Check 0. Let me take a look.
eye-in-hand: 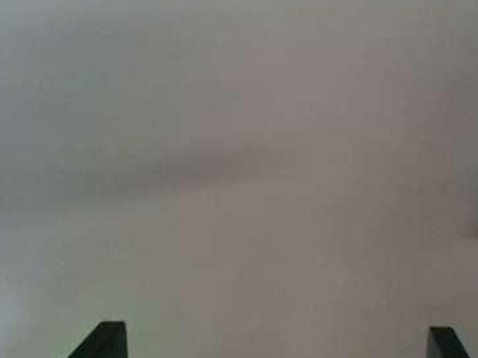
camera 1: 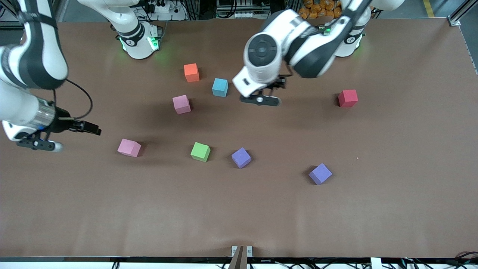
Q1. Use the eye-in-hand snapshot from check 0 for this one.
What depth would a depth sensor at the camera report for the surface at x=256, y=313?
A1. 0.518 meters

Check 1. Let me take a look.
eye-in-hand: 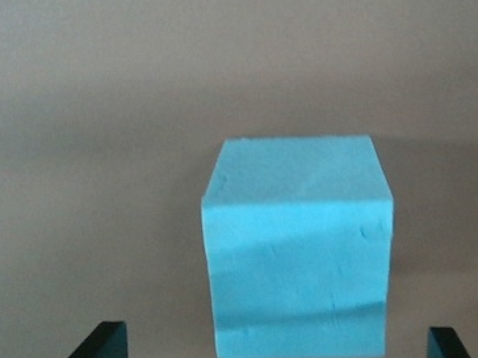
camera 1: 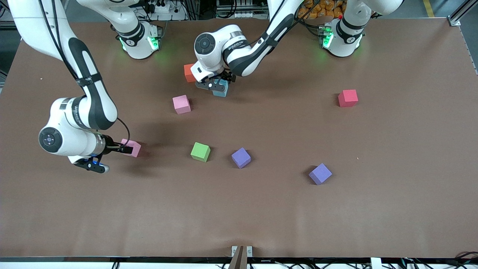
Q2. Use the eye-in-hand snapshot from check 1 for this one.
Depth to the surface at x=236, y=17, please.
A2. 0.189 meters

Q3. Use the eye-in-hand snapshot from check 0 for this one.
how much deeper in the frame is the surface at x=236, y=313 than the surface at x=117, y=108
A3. 0.096 meters

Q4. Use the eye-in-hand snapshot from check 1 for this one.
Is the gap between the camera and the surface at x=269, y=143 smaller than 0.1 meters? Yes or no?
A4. No

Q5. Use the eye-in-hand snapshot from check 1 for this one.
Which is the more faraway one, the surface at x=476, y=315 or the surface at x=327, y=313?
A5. The surface at x=476, y=315

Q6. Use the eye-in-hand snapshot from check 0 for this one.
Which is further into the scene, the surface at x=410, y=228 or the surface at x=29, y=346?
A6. The surface at x=29, y=346

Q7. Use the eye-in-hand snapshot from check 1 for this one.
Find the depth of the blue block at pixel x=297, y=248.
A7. 0.152 meters

